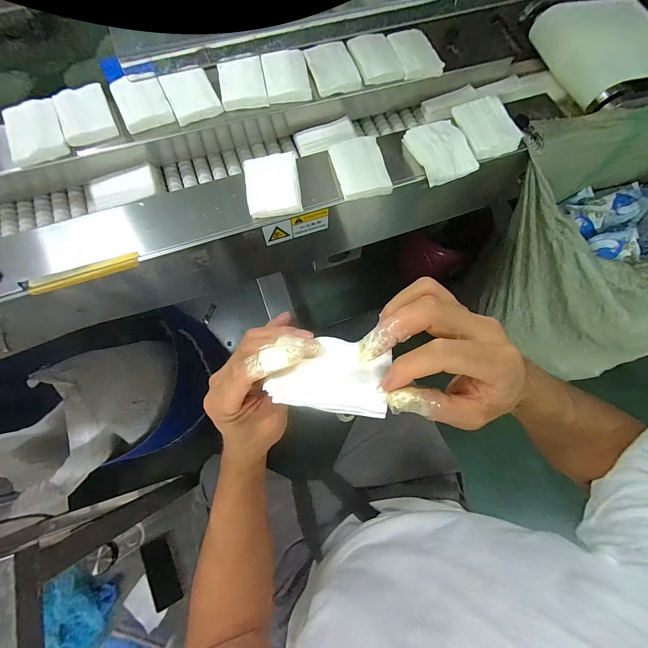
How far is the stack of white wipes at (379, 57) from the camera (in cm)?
51.8
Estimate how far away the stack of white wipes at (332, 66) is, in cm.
51.2
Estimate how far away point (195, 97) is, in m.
0.476
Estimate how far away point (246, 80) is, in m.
0.483
